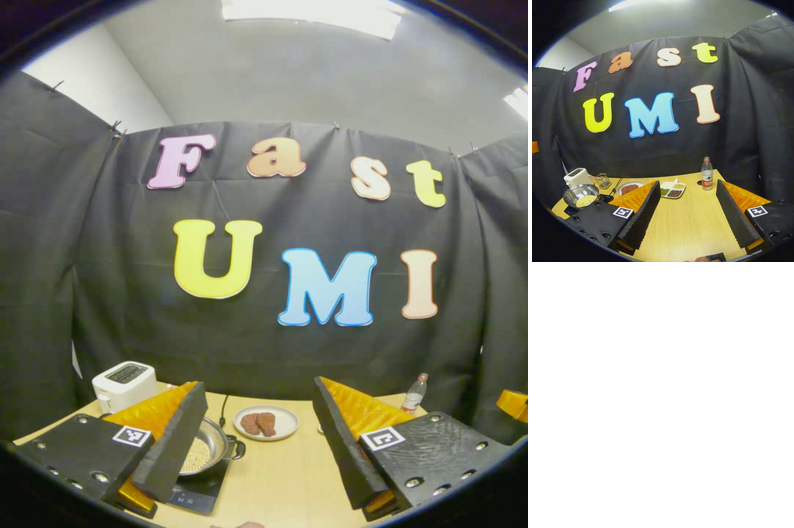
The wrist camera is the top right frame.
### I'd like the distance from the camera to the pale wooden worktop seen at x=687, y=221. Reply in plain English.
It's roughly 33.5 centimetres from the lens.

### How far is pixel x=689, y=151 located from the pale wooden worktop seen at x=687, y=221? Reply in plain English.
About 55.8 centimetres apart.

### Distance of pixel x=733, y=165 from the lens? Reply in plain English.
About 74.1 centimetres.

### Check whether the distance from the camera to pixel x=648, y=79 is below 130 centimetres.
Yes.

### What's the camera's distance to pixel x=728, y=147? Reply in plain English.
Its depth is about 76.1 centimetres.

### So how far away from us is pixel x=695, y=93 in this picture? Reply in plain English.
Depth: 77.4 centimetres.

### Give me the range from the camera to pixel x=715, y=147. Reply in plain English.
The camera is 79.4 centimetres from pixel x=715, y=147.

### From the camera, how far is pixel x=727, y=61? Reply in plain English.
71.4 centimetres or so.

